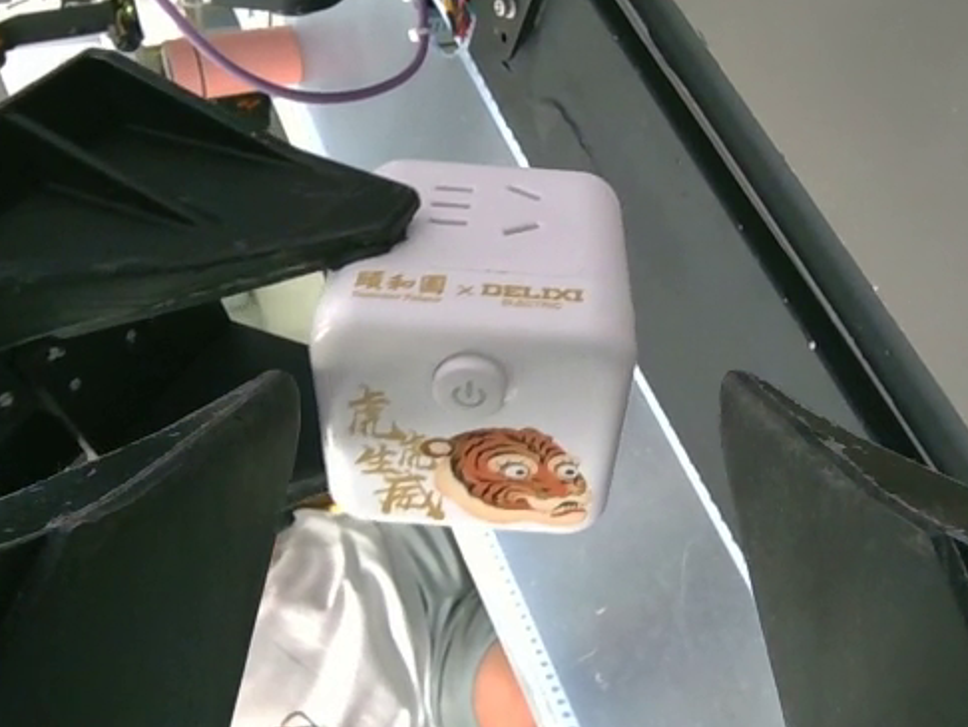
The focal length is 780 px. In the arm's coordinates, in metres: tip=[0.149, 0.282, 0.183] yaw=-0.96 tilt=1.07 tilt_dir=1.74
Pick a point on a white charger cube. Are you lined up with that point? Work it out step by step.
White charger cube: at (473, 351)
Spot straight below the gripper: (508, 385)
Gap right in the image ≈ 0.009 m (measured in the arm's xy plane; from this camera angle, the point appears left of the landing spot)
Gap up in the image ≈ 0.016 m
Image right, in the arm's axes = (cos(yaw), sin(yaw)) = (cos(-0.96), sin(-0.96)) = (0.574, -0.819)
Image up, in the arm's axes = (-sin(yaw), cos(yaw)) = (0.819, 0.574)
Move = gap right × image right + gap up × image up = 0.009 × (0.574, -0.819) + 0.016 × (0.819, 0.574) = (0.018, 0.002) m
Target = tip + move = (0.149, 0.282) + (0.018, 0.002) = (0.167, 0.284) m
Length of the move = √(0.018² + 0.002²) = 0.018 m
Lined up (within 0.02 m)? 0.018 < 0.02, so yes
